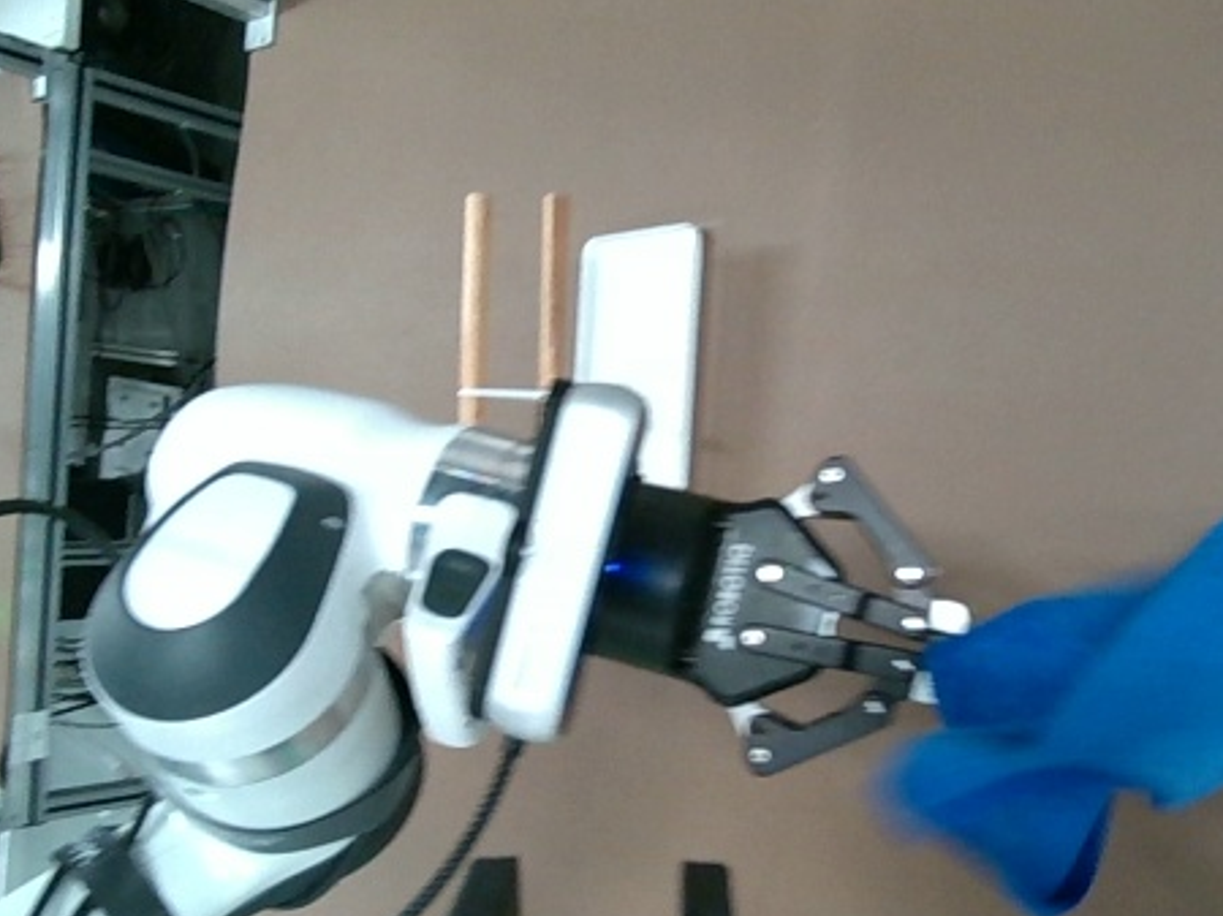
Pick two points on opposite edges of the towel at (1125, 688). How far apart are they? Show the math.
Actual size ≈ 10.4 cm
Edge pixels: (1051, 595), (1210, 795)
Size in the image = √((1210 - 1051)² + (795 - 595)²) = 256 px
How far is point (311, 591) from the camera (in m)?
0.358
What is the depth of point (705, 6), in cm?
71.3
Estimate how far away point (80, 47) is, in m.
1.618
